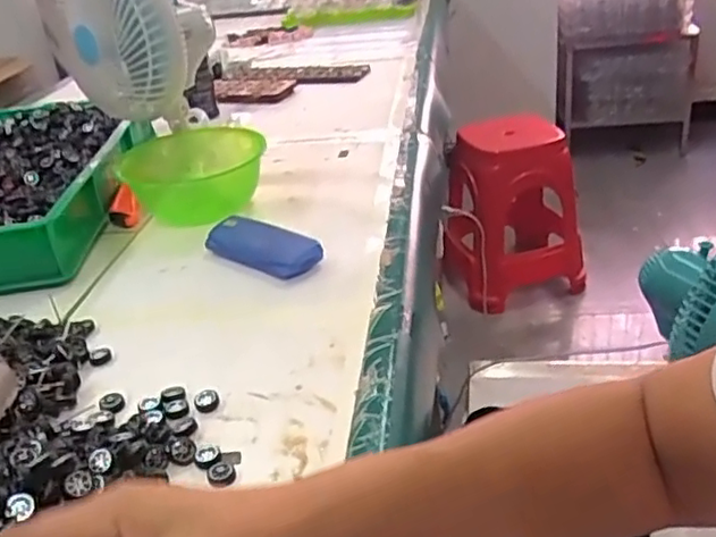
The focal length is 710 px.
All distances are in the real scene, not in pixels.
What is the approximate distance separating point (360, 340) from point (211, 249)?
0.823ft

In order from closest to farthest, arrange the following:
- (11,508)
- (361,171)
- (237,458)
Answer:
(11,508)
(237,458)
(361,171)

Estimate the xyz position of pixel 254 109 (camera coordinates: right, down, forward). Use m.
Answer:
(-0.192, -0.295, 1.314)

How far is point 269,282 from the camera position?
0.744 metres

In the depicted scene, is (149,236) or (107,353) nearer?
(107,353)

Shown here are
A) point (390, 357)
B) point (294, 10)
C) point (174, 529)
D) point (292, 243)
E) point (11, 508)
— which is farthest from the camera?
point (294, 10)

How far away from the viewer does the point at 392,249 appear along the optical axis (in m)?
0.789

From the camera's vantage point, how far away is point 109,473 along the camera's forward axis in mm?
484

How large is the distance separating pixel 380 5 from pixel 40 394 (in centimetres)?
179.9

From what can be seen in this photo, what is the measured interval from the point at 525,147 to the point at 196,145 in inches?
48.23

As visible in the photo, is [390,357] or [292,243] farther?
[292,243]

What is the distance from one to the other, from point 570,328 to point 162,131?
1.354 meters

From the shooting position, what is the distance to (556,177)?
203.3 cm

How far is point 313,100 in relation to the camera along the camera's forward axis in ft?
4.413

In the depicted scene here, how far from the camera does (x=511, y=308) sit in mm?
2059

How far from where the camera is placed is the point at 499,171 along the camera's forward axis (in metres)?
1.926

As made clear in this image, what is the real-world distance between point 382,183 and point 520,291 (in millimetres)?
1204

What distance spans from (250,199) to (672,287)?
53.5 cm

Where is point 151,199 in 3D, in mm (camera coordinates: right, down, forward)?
(-245, -82, 841)

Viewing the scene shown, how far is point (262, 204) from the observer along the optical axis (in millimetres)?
928

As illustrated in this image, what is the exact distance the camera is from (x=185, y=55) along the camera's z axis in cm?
93.1

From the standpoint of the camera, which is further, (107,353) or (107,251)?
(107,251)

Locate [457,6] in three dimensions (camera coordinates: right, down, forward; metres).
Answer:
(0.388, -1.017, 2.745)
